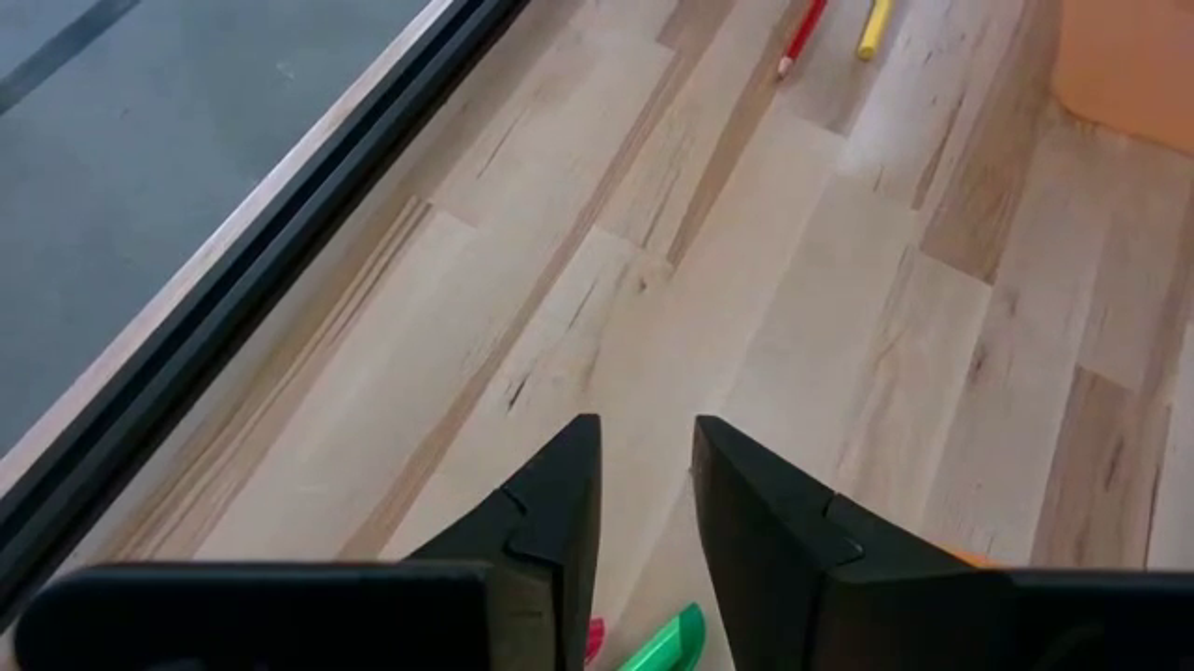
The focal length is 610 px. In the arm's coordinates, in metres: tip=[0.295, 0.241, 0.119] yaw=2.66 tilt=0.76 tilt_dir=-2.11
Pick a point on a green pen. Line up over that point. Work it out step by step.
Green pen: pixel (666, 642)
Going straight down, the gripper lands at: (611, 527)
Gap right in the image ≈ 0.018 m
Gap up in the image ≈ -0.039 m
Image right, in the arm's axes = (cos(yaw), sin(yaw)) = (cos(2.66), sin(2.66)) = (-0.886, 0.463)
Image up, in the arm's axes = (-sin(yaw), cos(yaw)) = (-0.463, -0.886)
Move = gap right × image right + gap up × image up = 0.018 × (-0.886, 0.463) + (-0.039) × (-0.463, -0.886) = (0.002, 0.043) m
Goal = tip + move = (0.295, 0.241) + (0.002, 0.043) = (0.297, 0.284) m
Length of the move = √(0.002² + 0.043²) = 0.043 m
Lined up already (within 0.02 m)? 0.043 ≥ 0.02, so no
